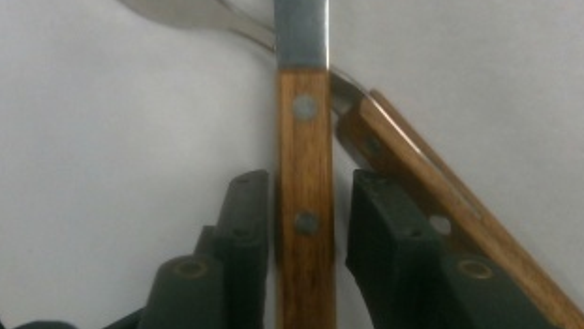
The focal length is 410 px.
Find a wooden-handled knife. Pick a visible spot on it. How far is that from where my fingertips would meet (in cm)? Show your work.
Where the fingertips would meet: pixel (306, 198), depth ~ 11.2 cm
Wooden-handled knife: pixel (303, 166), depth ~ 8.5 cm
Ahead = object depth - fingertip depth = 8.5 - 11.2 = -2.7 cm
Right of the fingertips ~ -0.3 cm
Down from the fingertips ~ -0.8 cm
Distance = sqrt(ahead**2 + right**2 + down**2) = sqrt((-2.7)**2 + (-0.3)**2 + (-0.8)**2) = 2.8 cm
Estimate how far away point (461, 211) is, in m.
0.10
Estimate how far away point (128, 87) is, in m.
0.11
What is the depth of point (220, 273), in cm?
6.6
